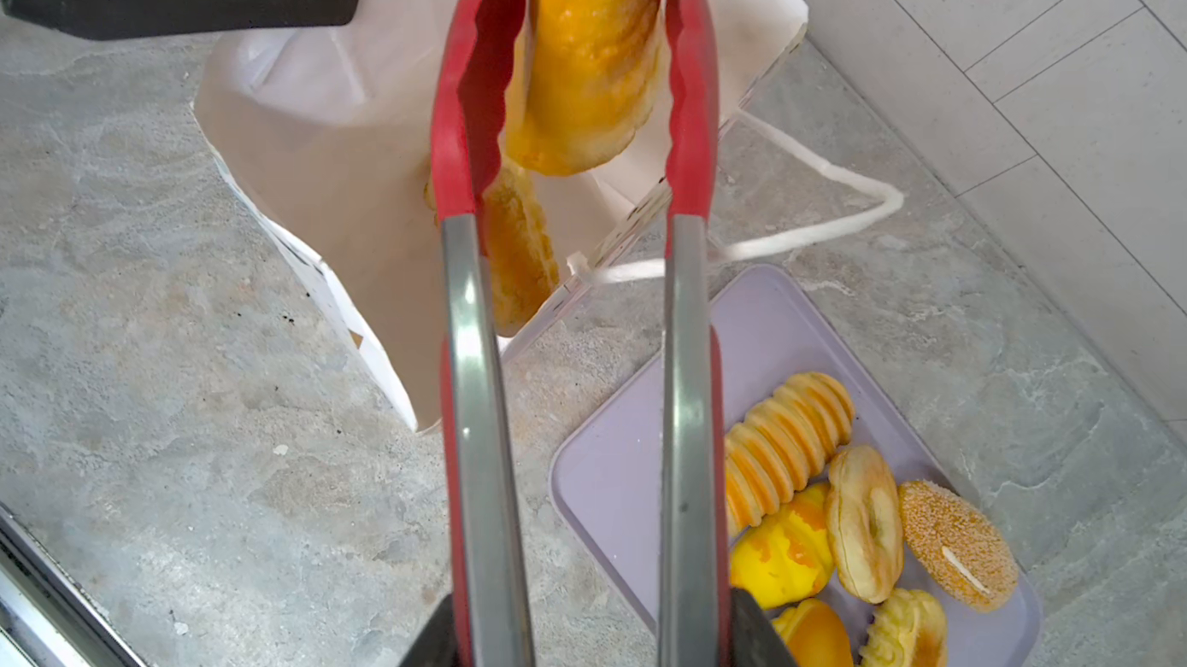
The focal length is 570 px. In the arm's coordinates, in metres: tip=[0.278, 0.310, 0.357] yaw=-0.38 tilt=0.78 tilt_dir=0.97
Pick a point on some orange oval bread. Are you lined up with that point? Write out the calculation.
Orange oval bread: at (602, 0)
Spot straight below the gripper: (480, 515)
Gap right in the picture: about 0.002 m
Gap up in the picture: about 0.115 m
Picture right, in the arm's axes = (cos(yaw), sin(yaw)) = (cos(-0.38), sin(-0.38)) = (0.929, -0.371)
Picture up, in the arm's axes = (-sin(yaw), cos(yaw)) = (0.371, 0.929)
Move = gap right * picture right + gap up * picture up = 0.002 * (0.929, -0.371) + 0.115 * (0.371, 0.929) = (0.045, 0.106) m
Target = tip + move = (0.278, 0.310) + (0.045, 0.106) = (0.323, 0.416) m
Length of the move = sqrt(0.045^2 + 0.106^2) = 0.115 m
Lined up (within 0.02 m)? 0.115 >= 0.02, so no
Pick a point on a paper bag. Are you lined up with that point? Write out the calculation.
Paper bag: at (334, 134)
Spot straight below the gripper: (480, 515)
Gap right in the picture: about -0.076 m
Gap up in the picture: about 0.144 m
Picture right, in the arm's axes = (cos(yaw), sin(yaw)) = (cos(-0.38), sin(-0.38)) = (0.929, -0.371)
Picture up, in the arm's axes = (-sin(yaw), cos(yaw)) = (0.371, 0.929)
Move = gap right * picture right + gap up * picture up = -0.076 * (0.929, -0.371) + 0.144 * (0.371, 0.929) = (-0.017, 0.162) m
Target = tip + move = (0.278, 0.310) + (-0.017, 0.162) = (0.261, 0.472) m
Length of the move = sqrt((-0.017)^2 + 0.162^2) = 0.163 m
Lined up (within 0.02 m)? 0.163 >= 0.02, so no
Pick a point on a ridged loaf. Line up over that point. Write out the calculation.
Ridged loaf: at (787, 444)
Spot straight below the gripper: (480, 515)
Gap right in the picture: about 0.223 m
Gap up in the picture: about 0.045 m
Picture right, in the arm's axes = (cos(yaw), sin(yaw)) = (cos(-0.38), sin(-0.38)) = (0.929, -0.371)
Picture up, in the arm's axes = (-sin(yaw), cos(yaw)) = (0.371, 0.929)
Move = gap right * picture right + gap up * picture up = 0.223 * (0.929, -0.371) + 0.045 * (0.371, 0.929) = (0.224, -0.041) m
Target = tip + move = (0.278, 0.310) + (0.224, -0.041) = (0.502, 0.269) m
Length of the move = sqrt(0.224^2 + (-0.041)^2) = 0.228 m
Already lined up (within 0.02 m)? 0.228 >= 0.02, so no
